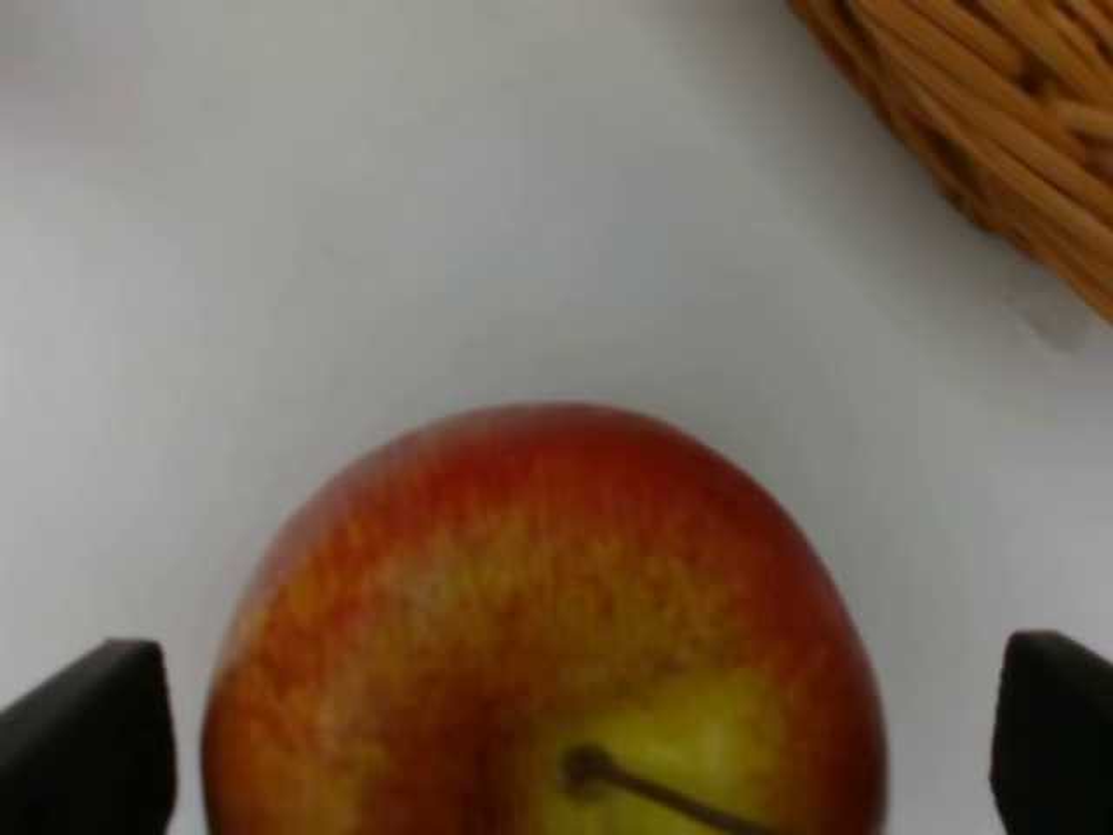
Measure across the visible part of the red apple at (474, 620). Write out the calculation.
Physical size ≈ 6.9 cm
Endpoints: (235, 620), (849, 620)
Apparent size = 849 - 235 = 614 px
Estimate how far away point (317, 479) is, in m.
0.16
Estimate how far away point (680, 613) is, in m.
0.11
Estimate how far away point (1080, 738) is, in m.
0.10
